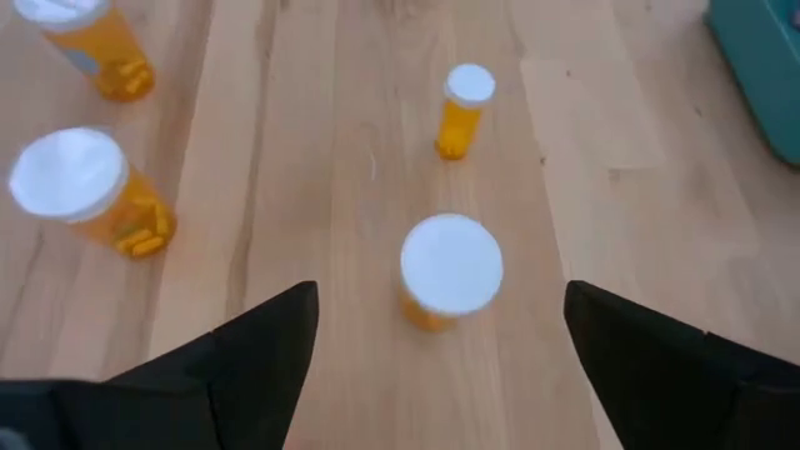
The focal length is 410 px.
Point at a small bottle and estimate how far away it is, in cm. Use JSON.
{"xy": [76, 185], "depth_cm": 17.5}
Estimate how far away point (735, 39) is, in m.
0.310
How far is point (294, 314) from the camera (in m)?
0.088
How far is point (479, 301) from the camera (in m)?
0.168
